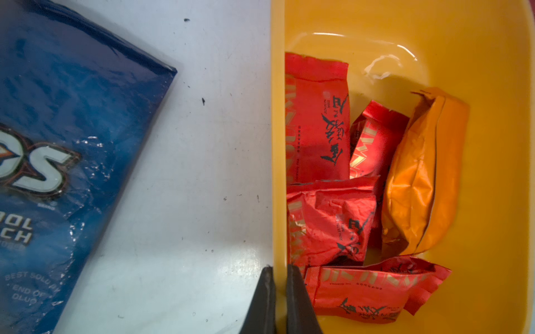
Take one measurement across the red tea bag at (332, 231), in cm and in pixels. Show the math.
Actual size ≈ 5.0 cm
Opposite edges: (331, 181), (333, 260)
Apparent size = √((333 − 331)² + (260 − 181)²) = 79 px
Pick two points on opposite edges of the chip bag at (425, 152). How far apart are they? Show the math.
Actual size ≈ 12.3 cm
Opposite edges: (413, 253), (434, 88)
Apparent size = √((434 − 413)² + (253 − 88)²) = 166 px
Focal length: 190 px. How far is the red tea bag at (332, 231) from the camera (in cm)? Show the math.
Depth = focal length × actual size / apparent size = 190 × 5.0 / 79 = 12.0 cm
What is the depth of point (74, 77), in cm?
10.8
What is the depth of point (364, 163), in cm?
14.0
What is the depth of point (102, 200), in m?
0.11
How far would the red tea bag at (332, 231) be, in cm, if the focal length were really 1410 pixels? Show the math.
Depth = focal length × actual size / apparent size = 1410 × 5.0 / 79 = 89.2 cm
